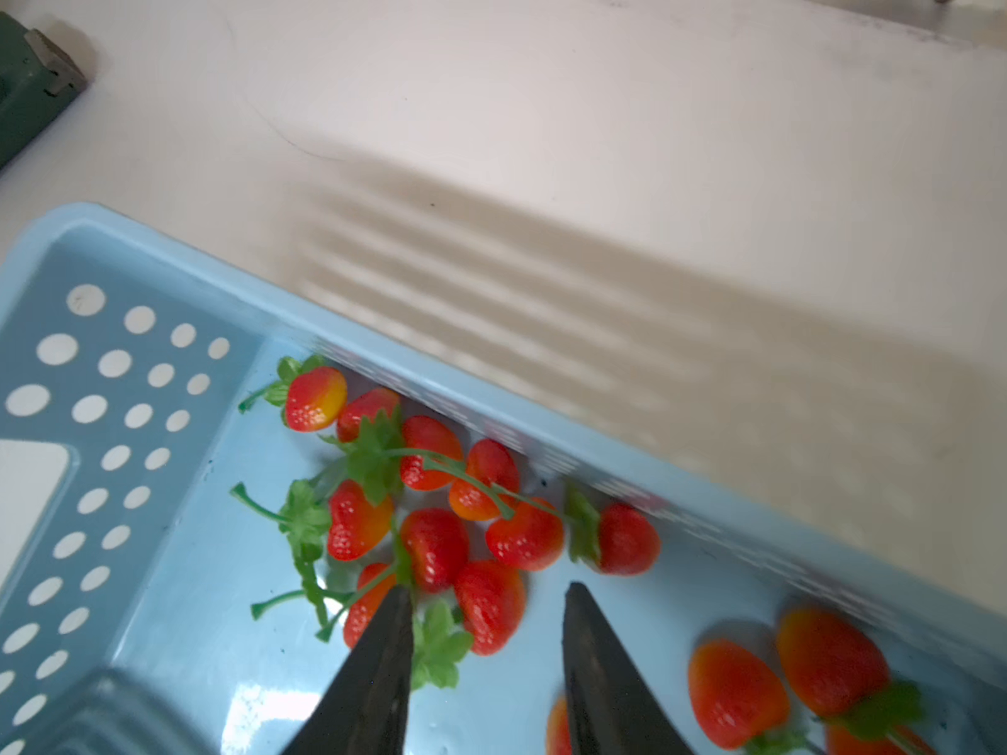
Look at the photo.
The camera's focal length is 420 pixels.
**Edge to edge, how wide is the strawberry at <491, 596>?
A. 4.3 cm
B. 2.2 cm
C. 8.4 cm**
B

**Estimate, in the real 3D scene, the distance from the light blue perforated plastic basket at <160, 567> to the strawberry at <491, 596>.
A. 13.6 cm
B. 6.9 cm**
A

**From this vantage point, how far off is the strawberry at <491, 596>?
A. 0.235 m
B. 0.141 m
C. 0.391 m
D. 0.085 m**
B

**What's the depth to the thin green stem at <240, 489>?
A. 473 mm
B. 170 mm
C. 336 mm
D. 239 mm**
B

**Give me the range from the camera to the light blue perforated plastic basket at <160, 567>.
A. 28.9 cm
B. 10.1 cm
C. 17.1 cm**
C

